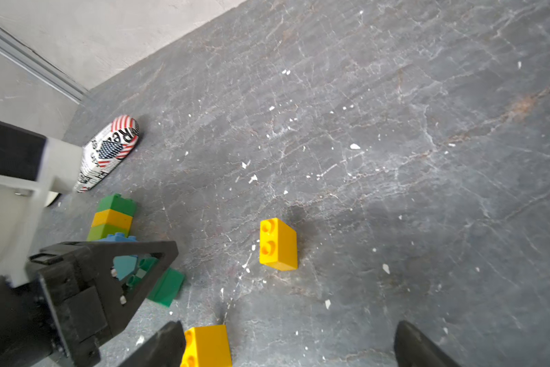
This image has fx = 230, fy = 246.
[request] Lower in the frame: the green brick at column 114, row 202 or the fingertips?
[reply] The fingertips.
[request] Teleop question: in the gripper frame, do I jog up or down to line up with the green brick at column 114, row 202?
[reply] Down.
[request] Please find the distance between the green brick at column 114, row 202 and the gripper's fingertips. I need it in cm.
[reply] About 32.0 centimetres.
